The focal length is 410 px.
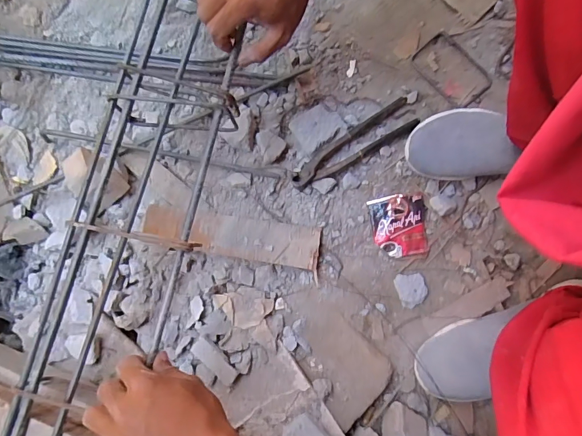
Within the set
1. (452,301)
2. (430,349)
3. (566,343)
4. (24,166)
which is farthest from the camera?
(24,166)

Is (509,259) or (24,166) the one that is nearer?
(509,259)

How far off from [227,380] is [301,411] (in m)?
0.11

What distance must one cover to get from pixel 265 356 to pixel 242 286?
4.07 inches

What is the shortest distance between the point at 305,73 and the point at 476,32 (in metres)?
0.28

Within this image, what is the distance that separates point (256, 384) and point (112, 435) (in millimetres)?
220

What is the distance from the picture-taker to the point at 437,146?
59.4 cm

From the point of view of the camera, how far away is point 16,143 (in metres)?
0.69

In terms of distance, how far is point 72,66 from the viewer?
2.180 ft

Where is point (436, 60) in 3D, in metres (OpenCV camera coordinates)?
(0.230, -0.249, 0.634)

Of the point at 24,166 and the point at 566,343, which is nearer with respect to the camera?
the point at 566,343

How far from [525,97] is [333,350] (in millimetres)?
404

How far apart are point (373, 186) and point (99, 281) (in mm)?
426

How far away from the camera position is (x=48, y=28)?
0.67 m

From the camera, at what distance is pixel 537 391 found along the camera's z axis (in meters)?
0.27

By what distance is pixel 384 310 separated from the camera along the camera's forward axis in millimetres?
605

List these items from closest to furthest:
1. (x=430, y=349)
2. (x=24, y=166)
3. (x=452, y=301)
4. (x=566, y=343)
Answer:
(x=566, y=343) → (x=430, y=349) → (x=452, y=301) → (x=24, y=166)

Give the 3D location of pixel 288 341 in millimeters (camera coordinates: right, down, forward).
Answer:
(-2, 175, 589)

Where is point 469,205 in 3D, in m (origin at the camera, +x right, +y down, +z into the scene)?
(0.280, -0.020, 0.625)

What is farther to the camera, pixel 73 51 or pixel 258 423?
pixel 73 51

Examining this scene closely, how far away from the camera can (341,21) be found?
0.66 m

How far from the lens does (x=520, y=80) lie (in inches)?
15.37

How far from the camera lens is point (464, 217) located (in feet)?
2.05
